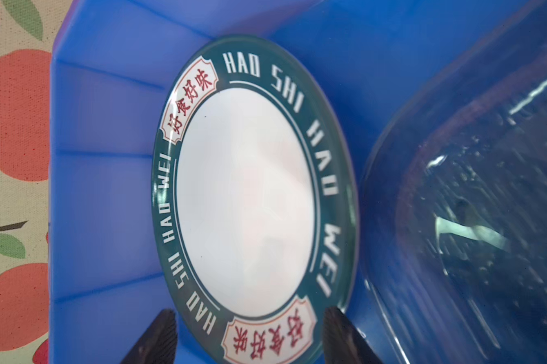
[request] Would moving the gripper 6.4 centimetres in its pointing direction leave it still before the blue plastic bin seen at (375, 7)? Return a boolean.
[reply] True
[request] distance left right from fingers to the blue plastic bin?
[reply] Right: 6.1 centimetres.
[request] Operator here: in the gripper camera, should I jog up or down to aim at the blue plastic bin?
[reply] Up.
